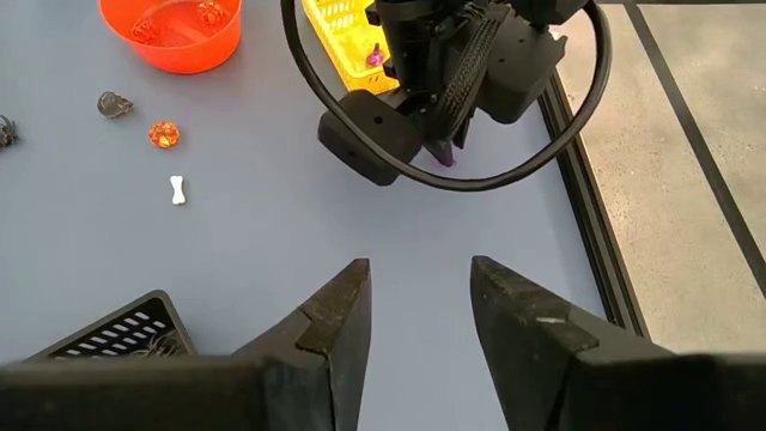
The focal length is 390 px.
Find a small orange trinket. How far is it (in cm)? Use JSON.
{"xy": [163, 132], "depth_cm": 33.6}
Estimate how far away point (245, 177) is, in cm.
34.1
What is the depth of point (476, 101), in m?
0.253
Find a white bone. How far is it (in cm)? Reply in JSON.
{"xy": [176, 180], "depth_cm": 32.8}
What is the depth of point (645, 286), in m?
1.234
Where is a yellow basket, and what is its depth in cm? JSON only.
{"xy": [350, 37], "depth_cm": 40.1}
